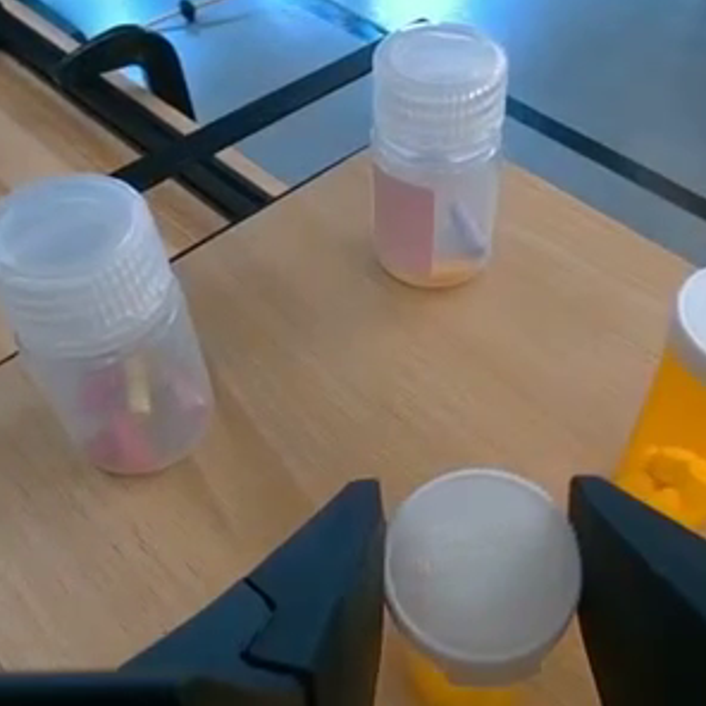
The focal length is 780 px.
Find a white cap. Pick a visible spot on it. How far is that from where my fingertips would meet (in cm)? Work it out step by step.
Where the fingertips would meet: at (487, 508), depth ≈ 10.9 cm
White cap: at (482, 559), depth ≈ 9.5 cm
Ahead = object depth − fingertip depth = 9.5 − 10.9 = -1.4 cm
Right of the fingertips ≈ -0.2 cm
Down from the fingertips ≈ 0.4 cm
Distance = √(ahead² + right² + down²) = √((-1.4)² + (-0.2)² + 0.4²) = 1.5 cm
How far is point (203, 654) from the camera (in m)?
0.06
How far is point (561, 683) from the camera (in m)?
0.15
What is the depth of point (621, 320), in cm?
20.7
